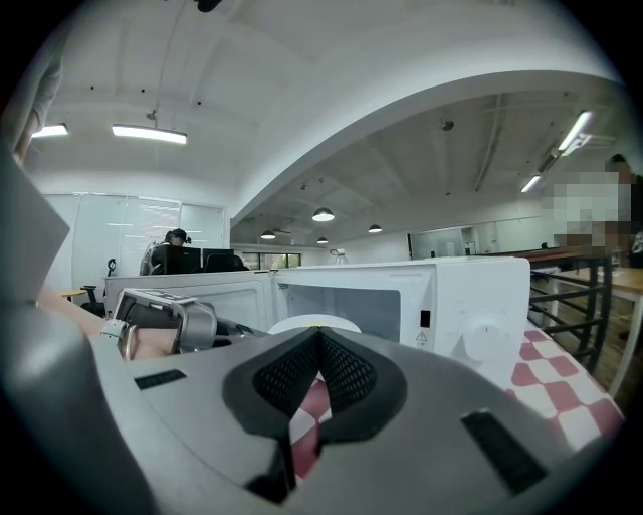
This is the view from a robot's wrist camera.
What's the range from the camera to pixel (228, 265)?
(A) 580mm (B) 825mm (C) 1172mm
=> C
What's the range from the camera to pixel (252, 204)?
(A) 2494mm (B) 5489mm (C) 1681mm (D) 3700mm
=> A
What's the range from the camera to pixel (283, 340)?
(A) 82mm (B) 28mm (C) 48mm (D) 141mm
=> A
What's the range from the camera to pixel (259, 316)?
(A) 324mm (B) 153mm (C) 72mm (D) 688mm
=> A
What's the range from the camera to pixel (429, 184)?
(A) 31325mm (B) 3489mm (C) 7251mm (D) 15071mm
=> B
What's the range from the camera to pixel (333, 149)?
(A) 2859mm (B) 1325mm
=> B
